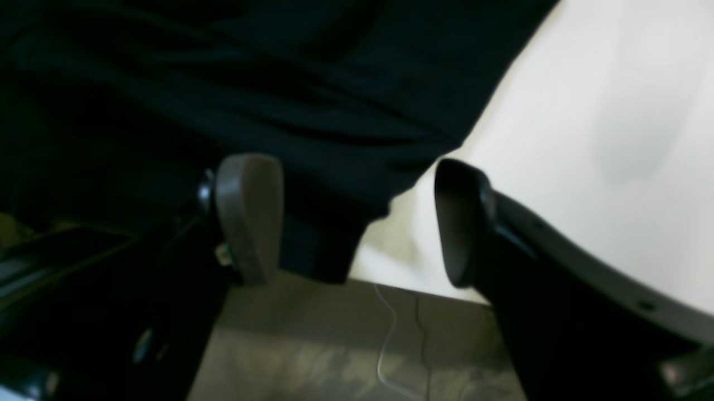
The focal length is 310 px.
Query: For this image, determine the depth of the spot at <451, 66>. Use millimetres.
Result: 163
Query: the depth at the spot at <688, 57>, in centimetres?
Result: 19
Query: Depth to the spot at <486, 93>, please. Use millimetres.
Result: 168
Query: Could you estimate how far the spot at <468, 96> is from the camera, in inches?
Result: 7
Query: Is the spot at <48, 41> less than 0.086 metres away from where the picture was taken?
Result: no
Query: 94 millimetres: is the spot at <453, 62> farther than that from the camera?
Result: yes
